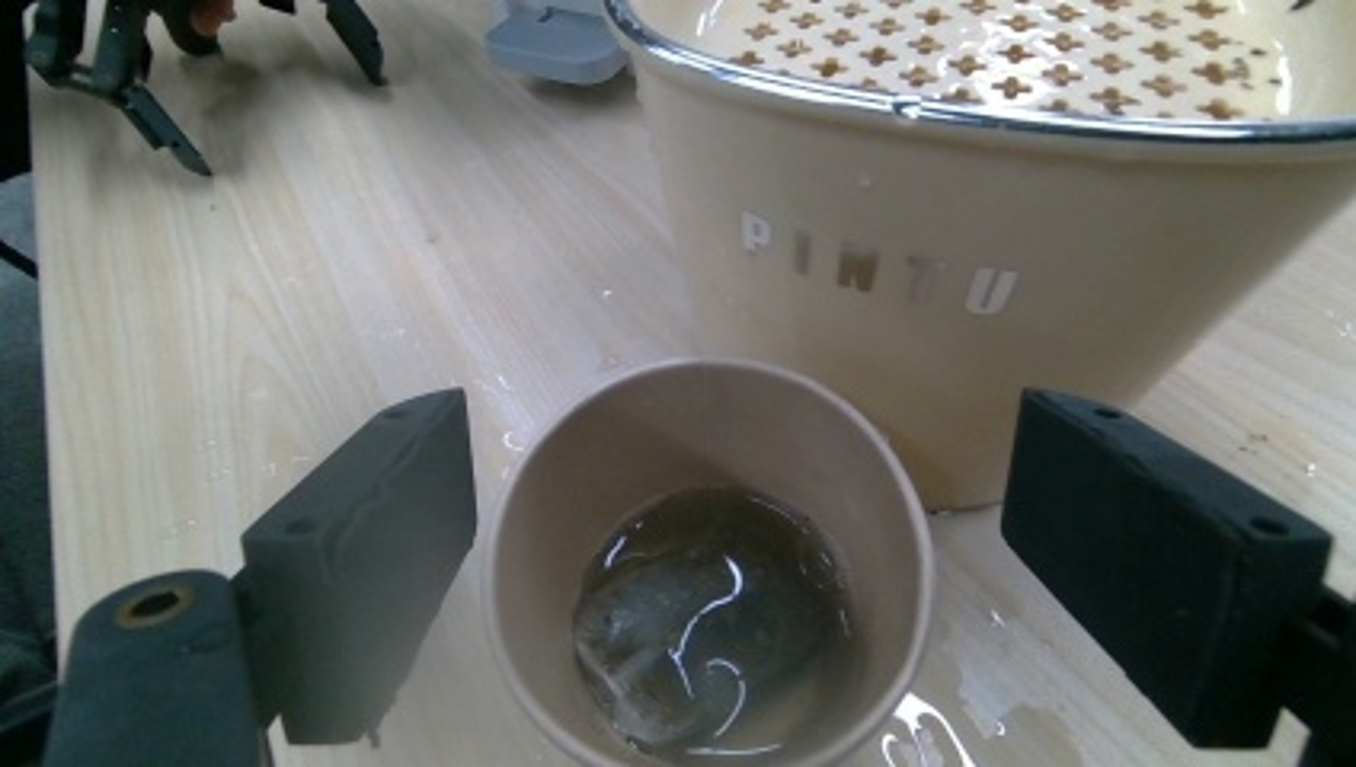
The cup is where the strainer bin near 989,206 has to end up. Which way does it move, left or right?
Left
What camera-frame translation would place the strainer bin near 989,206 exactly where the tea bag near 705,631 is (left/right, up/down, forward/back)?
Left: 4.2 cm, down: 7.9 cm, forward: 4.0 cm
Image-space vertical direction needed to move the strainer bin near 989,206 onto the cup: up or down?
Down
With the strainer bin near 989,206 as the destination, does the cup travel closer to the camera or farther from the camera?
Closer
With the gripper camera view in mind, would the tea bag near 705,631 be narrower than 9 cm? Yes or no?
Yes
